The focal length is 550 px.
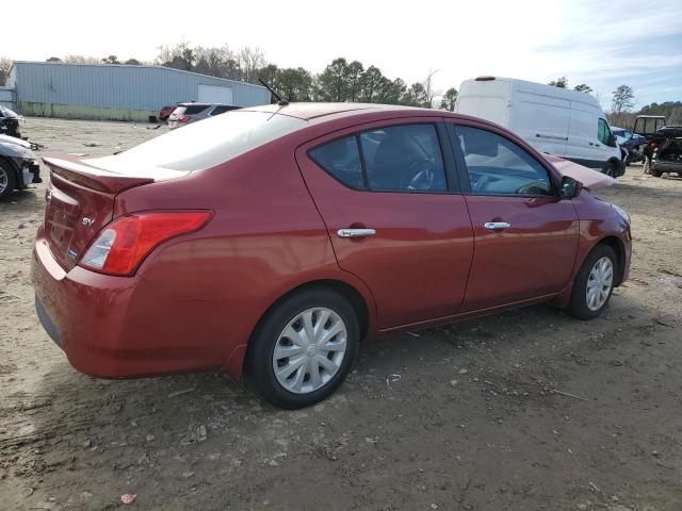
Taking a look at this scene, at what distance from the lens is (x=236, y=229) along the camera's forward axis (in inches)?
102

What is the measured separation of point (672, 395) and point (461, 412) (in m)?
1.53

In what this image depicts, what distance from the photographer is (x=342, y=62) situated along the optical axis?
48.7 metres

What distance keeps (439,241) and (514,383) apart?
108 centimetres

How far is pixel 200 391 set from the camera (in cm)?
320

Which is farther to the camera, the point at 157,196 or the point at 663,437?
the point at 663,437

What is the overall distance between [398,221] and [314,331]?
2.59ft

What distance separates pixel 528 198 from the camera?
399 centimetres

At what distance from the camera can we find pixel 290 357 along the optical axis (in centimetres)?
296

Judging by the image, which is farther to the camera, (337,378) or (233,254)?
(337,378)

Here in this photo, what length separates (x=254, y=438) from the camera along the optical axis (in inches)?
110

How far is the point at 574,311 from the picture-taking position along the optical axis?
15.4 ft

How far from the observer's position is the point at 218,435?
2.79 meters

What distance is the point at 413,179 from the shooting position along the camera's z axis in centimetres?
337

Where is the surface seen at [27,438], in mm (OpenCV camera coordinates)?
(-1526, 889, 2654)

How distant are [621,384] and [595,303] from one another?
4.10ft

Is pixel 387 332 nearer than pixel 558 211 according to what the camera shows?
Yes

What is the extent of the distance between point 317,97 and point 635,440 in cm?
4813

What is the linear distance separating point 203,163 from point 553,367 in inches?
108

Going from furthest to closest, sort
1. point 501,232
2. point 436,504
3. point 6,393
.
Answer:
point 501,232, point 6,393, point 436,504

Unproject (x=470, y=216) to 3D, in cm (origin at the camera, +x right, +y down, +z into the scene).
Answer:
(84, -25, 353)

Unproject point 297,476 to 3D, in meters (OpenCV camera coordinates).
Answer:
(-0.20, 1.02, 2.53)

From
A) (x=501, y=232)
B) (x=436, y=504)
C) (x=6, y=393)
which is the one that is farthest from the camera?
(x=501, y=232)
